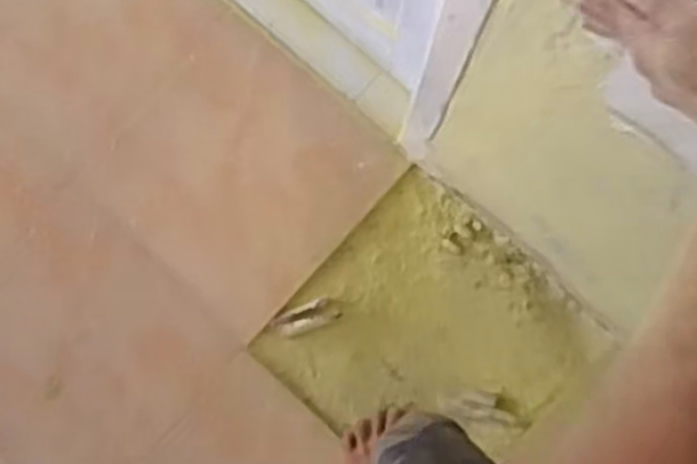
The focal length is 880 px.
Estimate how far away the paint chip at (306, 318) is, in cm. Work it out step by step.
Endpoints: (271, 332), (341, 304)
True size ≈ 12.0 cm
Apparent size = √((341 - 271)² + (332 - 304)²) = 75 px
Depth = focal length × true size / apparent size = 880 × 12.0 / 75 = 140.8 cm
